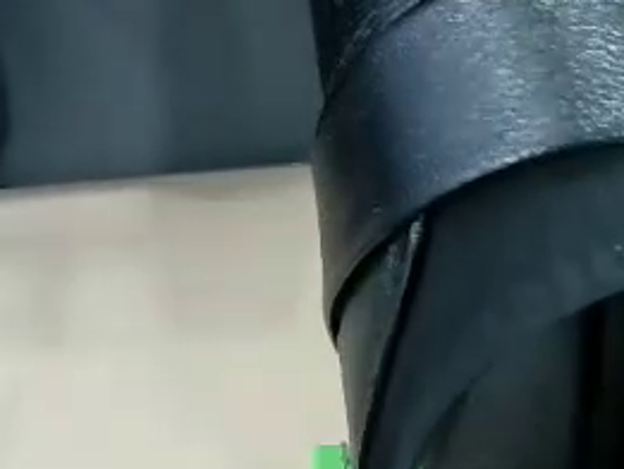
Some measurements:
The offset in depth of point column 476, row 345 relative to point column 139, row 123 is -218 millimeters.
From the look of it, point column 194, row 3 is 300 millimeters from the camera.
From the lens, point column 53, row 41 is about 299 millimeters away.
